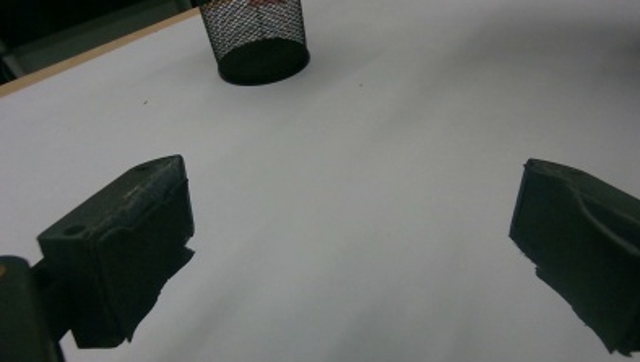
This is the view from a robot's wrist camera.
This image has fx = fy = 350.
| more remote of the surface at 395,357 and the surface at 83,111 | The surface at 83,111. |
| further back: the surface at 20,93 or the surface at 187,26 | The surface at 187,26. |
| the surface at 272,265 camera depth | 16.5 centimetres. |
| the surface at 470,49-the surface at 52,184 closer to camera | The surface at 52,184. |
